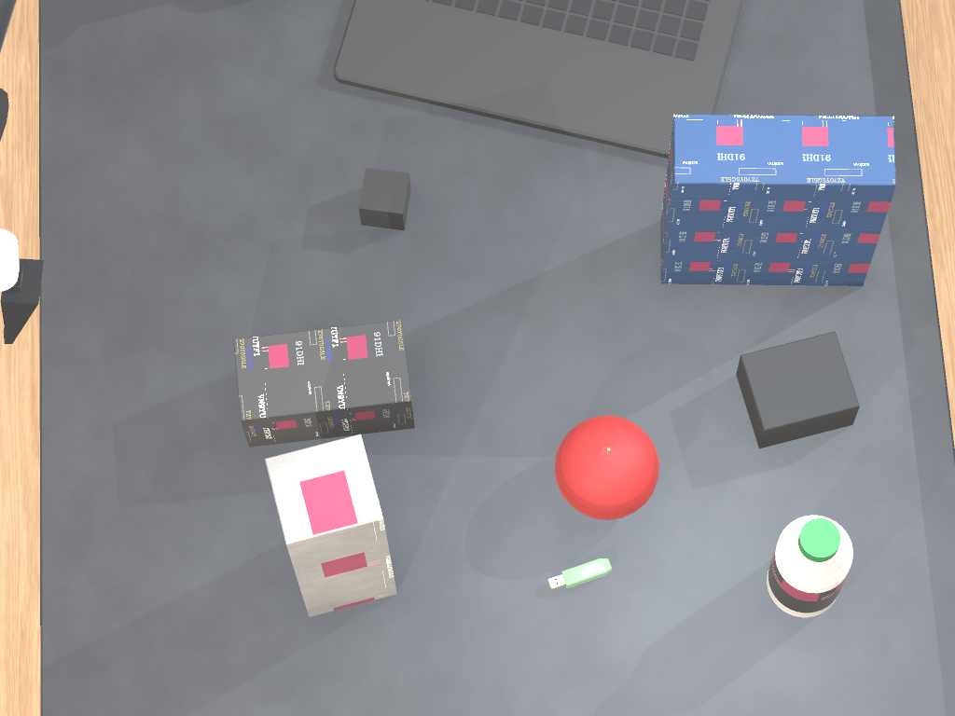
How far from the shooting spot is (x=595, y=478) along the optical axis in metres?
2.059

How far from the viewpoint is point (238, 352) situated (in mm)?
2098

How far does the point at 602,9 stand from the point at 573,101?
0.286ft

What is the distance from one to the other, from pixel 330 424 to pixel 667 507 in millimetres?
273

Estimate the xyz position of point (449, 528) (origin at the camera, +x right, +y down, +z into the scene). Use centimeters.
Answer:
(-2.2, 13.4, 212.1)

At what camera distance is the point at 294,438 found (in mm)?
2137

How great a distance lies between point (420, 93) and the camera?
2.233m

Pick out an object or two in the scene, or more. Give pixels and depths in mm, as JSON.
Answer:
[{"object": "bottle", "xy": [809, 566], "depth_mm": 1996}, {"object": "plug", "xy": [581, 573], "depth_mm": 2096}]

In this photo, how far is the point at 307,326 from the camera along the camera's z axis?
217.9 centimetres

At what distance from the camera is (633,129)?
221.9cm

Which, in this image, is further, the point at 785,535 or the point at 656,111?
the point at 656,111

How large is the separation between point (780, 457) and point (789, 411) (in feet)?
0.175

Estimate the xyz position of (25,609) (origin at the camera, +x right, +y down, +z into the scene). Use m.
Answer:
(-0.508, 0.283, 3.026)

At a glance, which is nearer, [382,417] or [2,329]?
[382,417]

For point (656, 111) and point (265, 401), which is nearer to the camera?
point (265, 401)

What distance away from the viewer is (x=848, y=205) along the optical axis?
6.639ft

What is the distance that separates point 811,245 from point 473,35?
354mm

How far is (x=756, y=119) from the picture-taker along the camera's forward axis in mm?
2005
